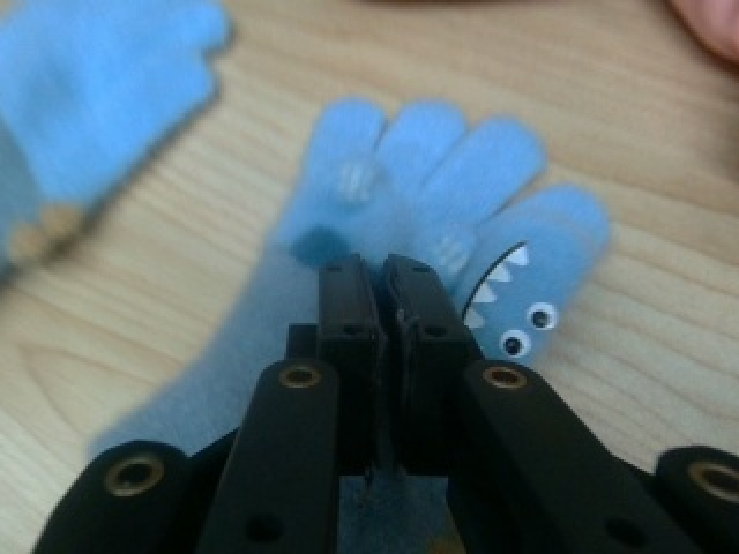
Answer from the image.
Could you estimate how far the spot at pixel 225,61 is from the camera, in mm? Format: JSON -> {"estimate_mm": 156}
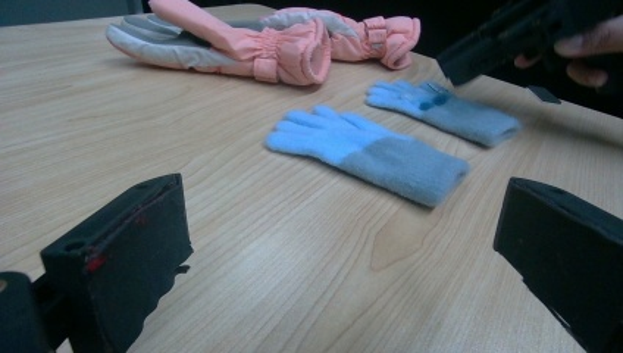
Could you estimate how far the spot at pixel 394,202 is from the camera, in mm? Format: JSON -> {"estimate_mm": 195}
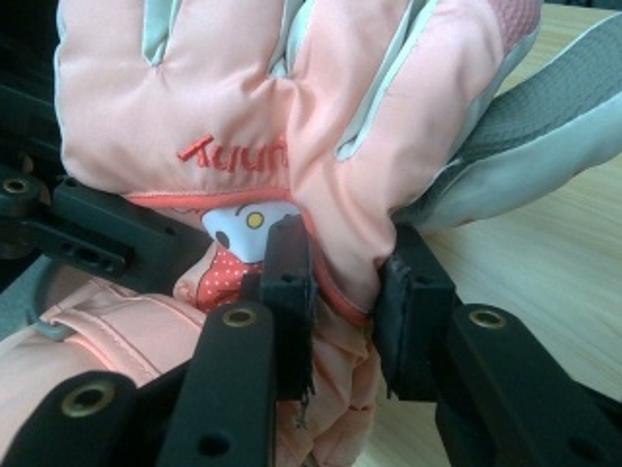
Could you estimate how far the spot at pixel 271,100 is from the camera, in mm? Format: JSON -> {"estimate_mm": 87}
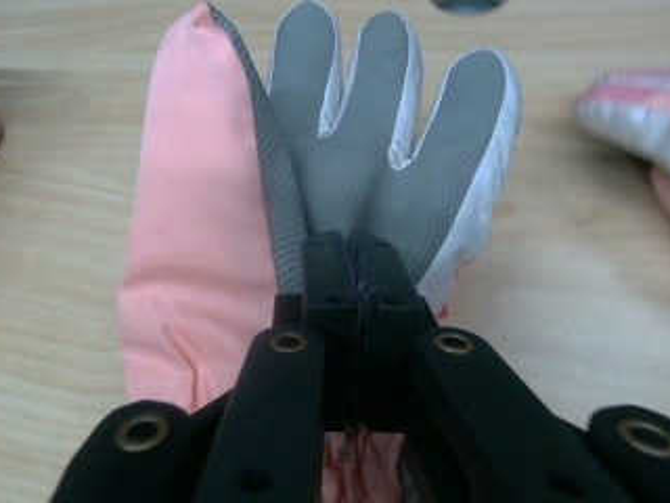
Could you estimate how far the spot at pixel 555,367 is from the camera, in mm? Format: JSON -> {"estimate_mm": 173}
